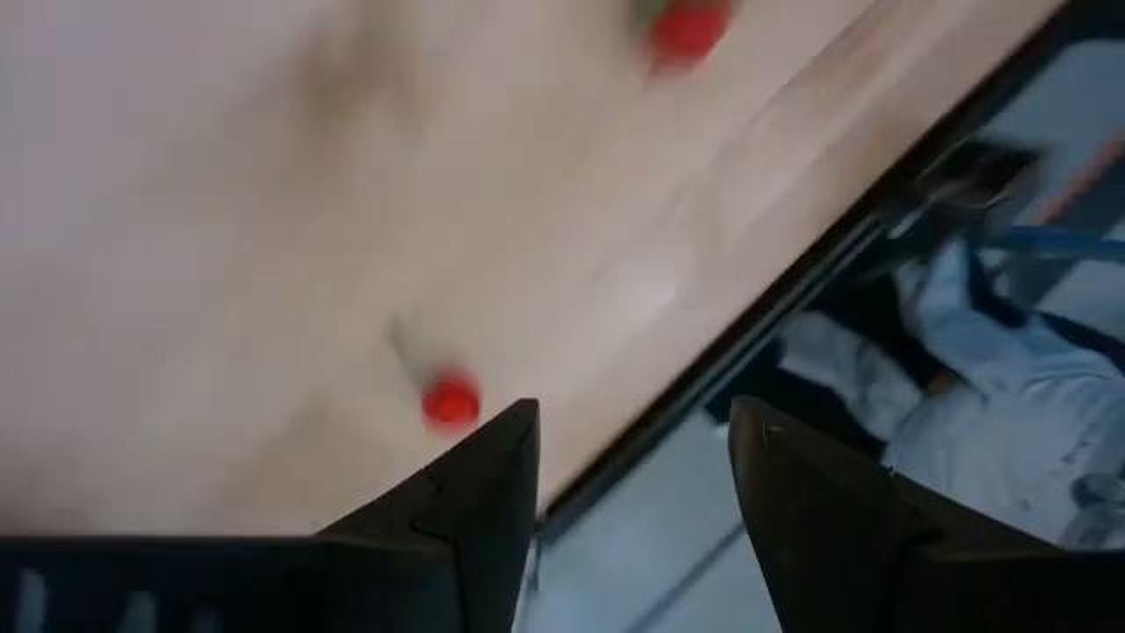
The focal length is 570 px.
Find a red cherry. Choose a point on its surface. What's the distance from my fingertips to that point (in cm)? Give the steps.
Where the fingertips would meet: pixel (620, 423), depth ≈ 11.0 cm
Red cherry: pixel (689, 27), depth ≈ 21.0 cm
Forward = object depth - fingertip depth = 21.0 - 11.0 = 10.0 cm
Right of the fingertips ≈ 3.5 cm
Down from the fingertips ≈ -12.9 cm
Total distance = √(forward² + right² + down²) = √(10.0² + 3.5² + (-12.9)²) = 16.7 cm
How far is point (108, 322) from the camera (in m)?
0.183
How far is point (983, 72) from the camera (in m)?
0.313
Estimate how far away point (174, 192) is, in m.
0.176
